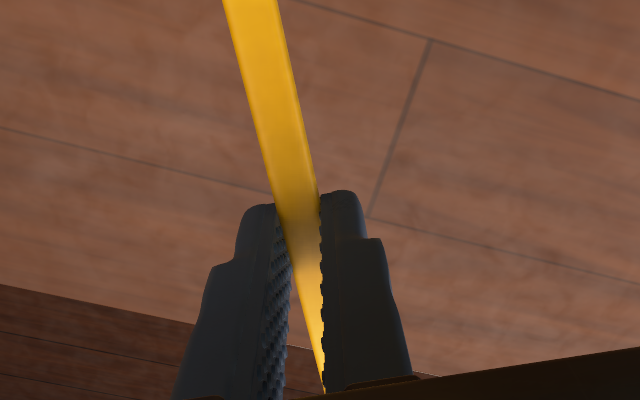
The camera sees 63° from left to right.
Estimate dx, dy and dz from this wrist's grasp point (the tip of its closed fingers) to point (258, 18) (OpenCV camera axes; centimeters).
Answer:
(-1.0, -4.9, -3.3)

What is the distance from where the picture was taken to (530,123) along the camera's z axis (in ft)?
1.309

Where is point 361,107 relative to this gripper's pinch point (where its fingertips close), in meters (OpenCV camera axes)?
(0.035, -0.078, 0.240)

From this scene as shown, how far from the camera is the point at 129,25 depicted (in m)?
0.365

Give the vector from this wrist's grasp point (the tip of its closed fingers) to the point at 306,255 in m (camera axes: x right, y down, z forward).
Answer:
(0.000, 0.008, -0.005)

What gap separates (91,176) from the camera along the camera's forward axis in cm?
41.6

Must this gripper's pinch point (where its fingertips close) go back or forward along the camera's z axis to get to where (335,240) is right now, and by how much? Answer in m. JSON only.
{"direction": "back", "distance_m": 0.031}

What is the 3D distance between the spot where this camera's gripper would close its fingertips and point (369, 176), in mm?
270

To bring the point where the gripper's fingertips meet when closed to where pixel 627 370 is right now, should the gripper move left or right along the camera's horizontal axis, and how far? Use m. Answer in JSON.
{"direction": "right", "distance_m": 0.039}

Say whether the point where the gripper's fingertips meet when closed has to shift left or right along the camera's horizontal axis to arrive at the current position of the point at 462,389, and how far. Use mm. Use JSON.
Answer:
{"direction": "right", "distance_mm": 21}

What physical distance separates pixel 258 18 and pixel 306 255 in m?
0.065

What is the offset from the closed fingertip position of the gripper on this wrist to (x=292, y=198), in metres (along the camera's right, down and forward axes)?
(-0.003, -0.008, -0.013)

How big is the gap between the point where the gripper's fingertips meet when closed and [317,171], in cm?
26.5

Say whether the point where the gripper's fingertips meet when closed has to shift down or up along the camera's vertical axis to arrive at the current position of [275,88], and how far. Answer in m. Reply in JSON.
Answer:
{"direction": "up", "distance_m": 0.035}

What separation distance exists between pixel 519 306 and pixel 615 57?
8.88 inches

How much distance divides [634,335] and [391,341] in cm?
50.5

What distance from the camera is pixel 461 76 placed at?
383mm

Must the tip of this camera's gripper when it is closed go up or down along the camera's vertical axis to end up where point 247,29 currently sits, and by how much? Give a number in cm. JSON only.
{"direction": "up", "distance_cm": 4.7}

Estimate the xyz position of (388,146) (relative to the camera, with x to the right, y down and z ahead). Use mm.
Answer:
(53, -42, 406)

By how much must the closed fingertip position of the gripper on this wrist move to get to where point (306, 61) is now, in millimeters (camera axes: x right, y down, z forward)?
(-6, -108, 225)
